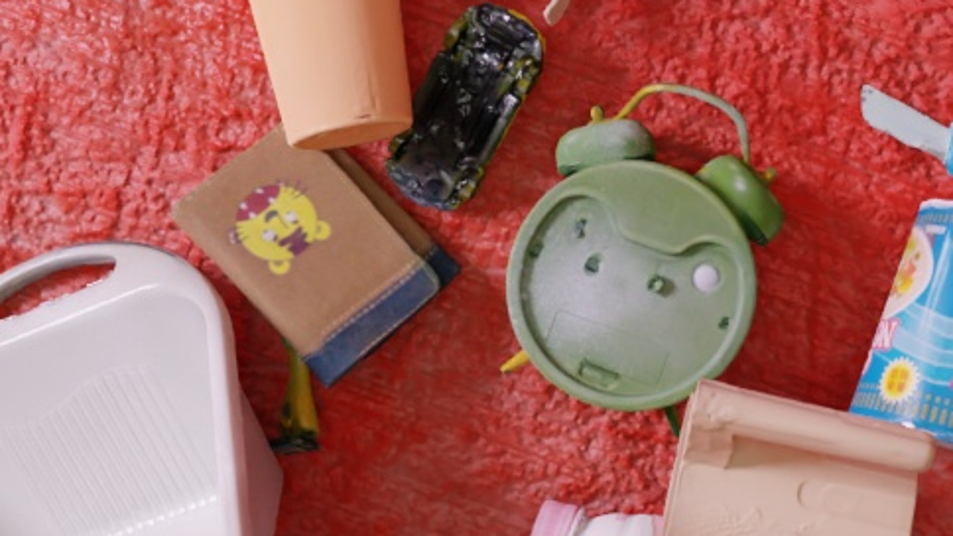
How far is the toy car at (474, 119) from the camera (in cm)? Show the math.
Edges: (515, 12), (411, 201)
Physical span ≈ 10.4 cm
Span in pixels = sqrt((515 - 411)^2 + (201 - 12)^2) = 216 px
Focal length ≈ 1810 px
Distance from the camera = focal length * physical span / span in pixels = 1810 * 10.4 / 216 = 87.1 cm
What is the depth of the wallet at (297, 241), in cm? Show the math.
Edges: (232, 158), (392, 332)
Physical span ≈ 11.3 cm
Span in pixels = sqrt((392 - 232)^2 + (332 - 158)^2) = 236 px
Distance from the camera = focal length * physical span / span in pixels = 1810 * 11.3 / 236 = 86.7 cm
